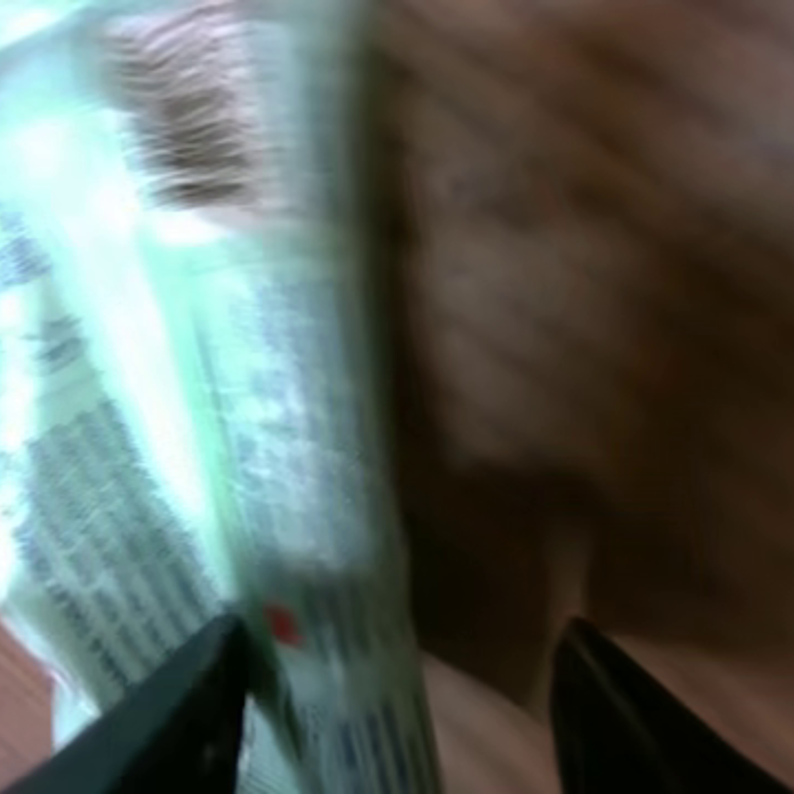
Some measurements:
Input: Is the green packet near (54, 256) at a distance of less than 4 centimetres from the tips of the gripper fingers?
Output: No
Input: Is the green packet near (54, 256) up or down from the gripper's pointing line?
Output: Up
